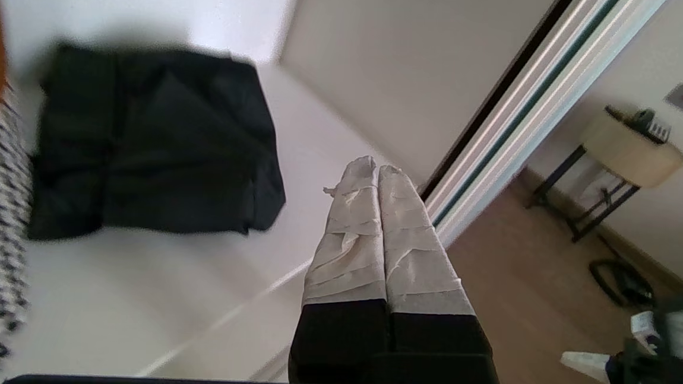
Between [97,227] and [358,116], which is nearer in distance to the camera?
[97,227]

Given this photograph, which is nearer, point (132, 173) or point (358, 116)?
point (132, 173)

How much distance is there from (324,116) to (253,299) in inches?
19.98

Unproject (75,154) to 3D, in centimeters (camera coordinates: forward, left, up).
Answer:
(46.5, 32.2, 4.6)

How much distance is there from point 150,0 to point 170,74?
0.162 meters

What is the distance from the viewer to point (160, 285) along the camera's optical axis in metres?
0.457

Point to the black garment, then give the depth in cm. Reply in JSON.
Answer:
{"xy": [151, 142], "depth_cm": 49.5}

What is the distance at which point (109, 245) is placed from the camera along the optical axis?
468 mm

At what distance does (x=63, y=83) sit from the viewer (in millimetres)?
542

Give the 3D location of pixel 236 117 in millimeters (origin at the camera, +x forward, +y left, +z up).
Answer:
(600, 162, 117)

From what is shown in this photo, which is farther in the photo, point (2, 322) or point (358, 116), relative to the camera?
point (358, 116)

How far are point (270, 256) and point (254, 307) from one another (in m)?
0.088

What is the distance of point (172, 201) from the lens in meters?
0.444

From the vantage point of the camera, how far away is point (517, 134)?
75.3 cm

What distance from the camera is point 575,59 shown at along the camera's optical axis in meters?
0.679

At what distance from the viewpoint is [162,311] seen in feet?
1.432

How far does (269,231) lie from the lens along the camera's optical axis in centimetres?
58.7

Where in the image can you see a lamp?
(634, 147)

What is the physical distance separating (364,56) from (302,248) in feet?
1.463
